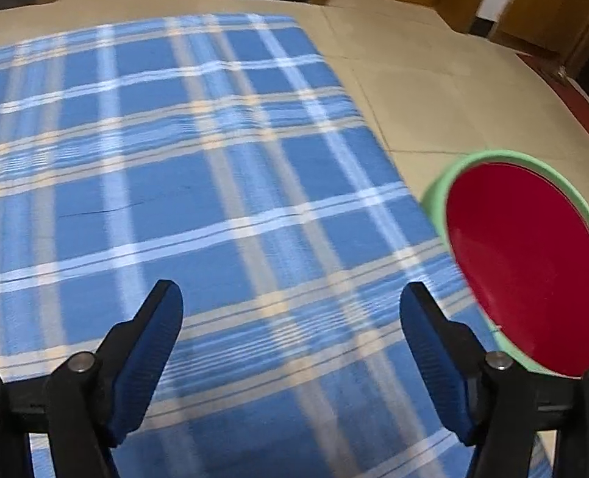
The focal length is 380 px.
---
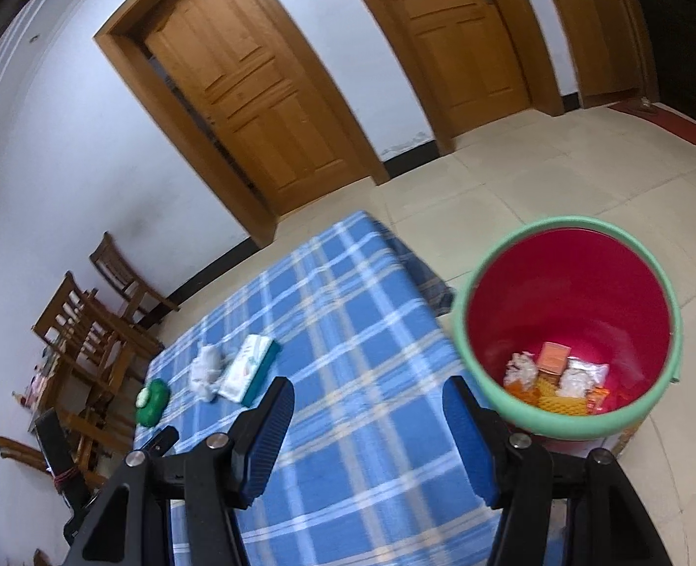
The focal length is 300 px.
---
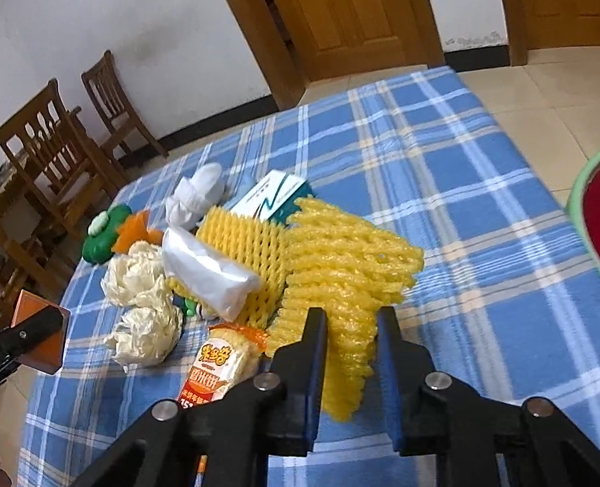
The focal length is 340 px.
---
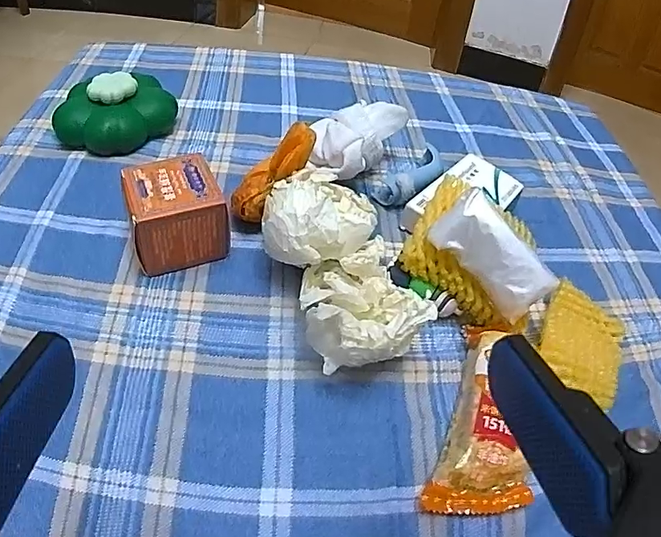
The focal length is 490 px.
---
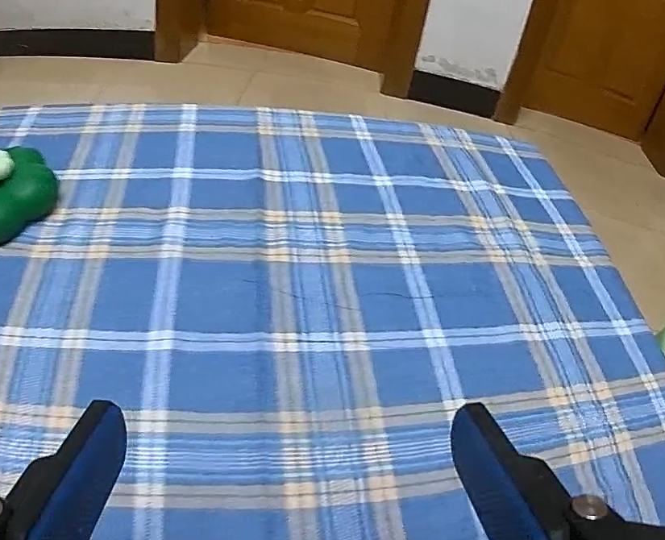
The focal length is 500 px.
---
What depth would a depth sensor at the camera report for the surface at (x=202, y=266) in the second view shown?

212.8 cm

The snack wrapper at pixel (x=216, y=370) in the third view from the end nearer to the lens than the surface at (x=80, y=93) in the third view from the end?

yes

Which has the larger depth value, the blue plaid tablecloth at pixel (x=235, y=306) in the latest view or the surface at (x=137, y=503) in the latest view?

the blue plaid tablecloth at pixel (x=235, y=306) in the latest view

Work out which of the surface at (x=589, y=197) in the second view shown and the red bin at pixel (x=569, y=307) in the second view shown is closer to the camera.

the red bin at pixel (x=569, y=307) in the second view shown

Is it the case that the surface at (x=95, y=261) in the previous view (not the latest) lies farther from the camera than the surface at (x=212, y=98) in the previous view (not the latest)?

no

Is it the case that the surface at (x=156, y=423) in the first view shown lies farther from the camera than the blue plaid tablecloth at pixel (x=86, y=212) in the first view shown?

no

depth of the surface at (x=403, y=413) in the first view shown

17.0 cm

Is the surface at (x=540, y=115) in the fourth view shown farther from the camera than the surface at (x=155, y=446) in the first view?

yes

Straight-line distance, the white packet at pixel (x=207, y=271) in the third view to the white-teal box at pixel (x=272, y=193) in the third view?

10.4 cm

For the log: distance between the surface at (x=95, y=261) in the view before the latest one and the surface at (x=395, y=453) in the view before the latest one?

18.9 cm

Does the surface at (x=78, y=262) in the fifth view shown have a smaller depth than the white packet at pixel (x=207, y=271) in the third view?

no

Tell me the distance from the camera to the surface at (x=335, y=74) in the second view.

133.7 cm

